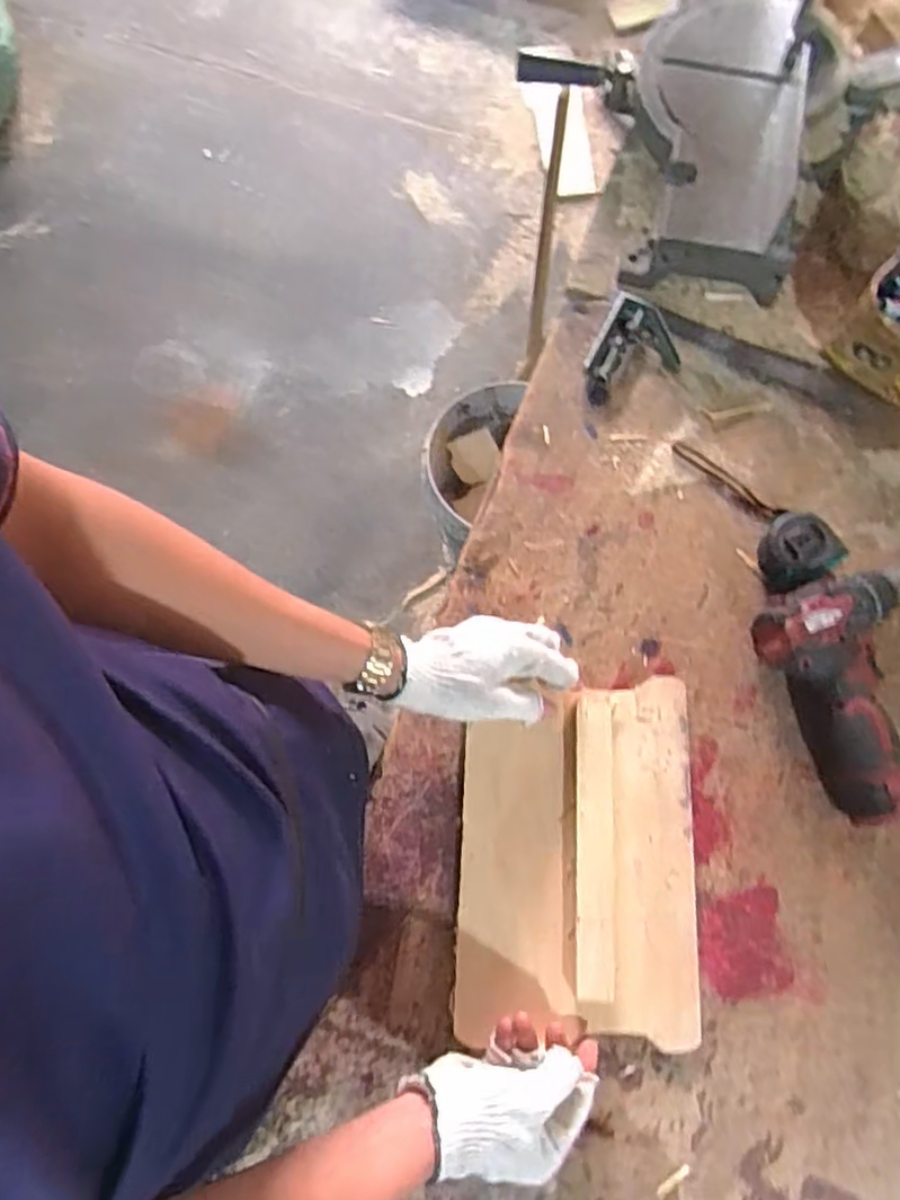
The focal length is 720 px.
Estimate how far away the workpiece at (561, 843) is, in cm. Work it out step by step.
Edges: (663, 675), (663, 1054)
Actual size ≈ 30.0 cm
Size in pixels = 1054 − 675 = 379 px
Depth = focal length × actual size / size in pixels = 720 × 30.0 / 379 = 57.0 cm
